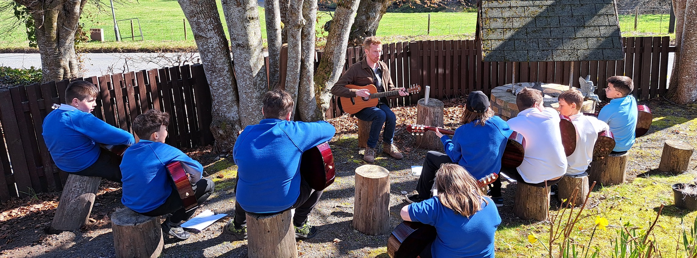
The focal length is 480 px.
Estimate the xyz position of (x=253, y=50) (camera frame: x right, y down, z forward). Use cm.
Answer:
(-128, -105, 647)

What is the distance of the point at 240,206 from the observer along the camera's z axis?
4129 millimetres

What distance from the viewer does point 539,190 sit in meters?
4.81

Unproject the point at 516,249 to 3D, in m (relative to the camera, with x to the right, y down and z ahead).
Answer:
(1.55, 1.10, 4.41)

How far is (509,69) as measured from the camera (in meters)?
9.67

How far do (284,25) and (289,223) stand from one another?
4304mm

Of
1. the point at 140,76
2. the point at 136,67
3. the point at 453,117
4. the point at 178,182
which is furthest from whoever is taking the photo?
the point at 136,67

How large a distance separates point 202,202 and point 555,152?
11.4 ft

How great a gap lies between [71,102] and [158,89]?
76.1 inches

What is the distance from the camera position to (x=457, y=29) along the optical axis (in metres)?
22.7

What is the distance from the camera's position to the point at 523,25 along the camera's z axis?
24.1 ft

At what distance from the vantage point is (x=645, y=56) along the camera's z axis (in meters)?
9.26

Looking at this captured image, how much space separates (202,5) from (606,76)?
7.72 meters

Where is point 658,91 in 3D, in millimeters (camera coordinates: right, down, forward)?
(6095, -729, 9422)

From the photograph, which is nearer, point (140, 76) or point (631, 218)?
point (631, 218)

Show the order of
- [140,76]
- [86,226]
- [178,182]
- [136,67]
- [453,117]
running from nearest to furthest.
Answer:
[178,182], [86,226], [140,76], [453,117], [136,67]

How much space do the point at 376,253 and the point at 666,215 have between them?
311cm

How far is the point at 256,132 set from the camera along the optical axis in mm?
3814

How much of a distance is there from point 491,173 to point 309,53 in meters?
3.66

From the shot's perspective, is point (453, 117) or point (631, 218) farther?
point (453, 117)

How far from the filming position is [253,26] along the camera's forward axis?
631 cm

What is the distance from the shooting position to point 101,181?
6.00 m

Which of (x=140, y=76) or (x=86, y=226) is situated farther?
(x=140, y=76)
